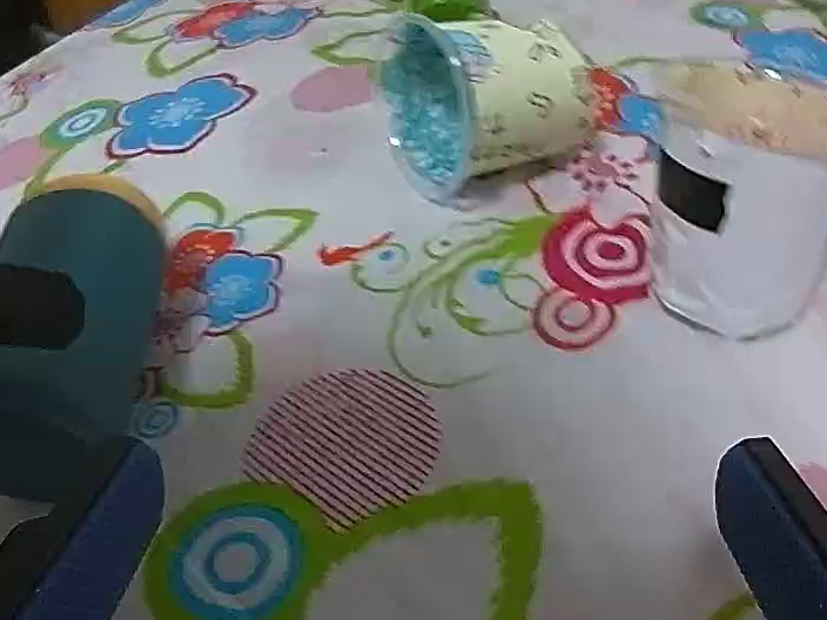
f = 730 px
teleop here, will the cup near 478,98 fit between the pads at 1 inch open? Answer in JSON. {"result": false}
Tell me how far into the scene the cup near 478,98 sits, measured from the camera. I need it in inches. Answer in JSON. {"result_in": 10.5}
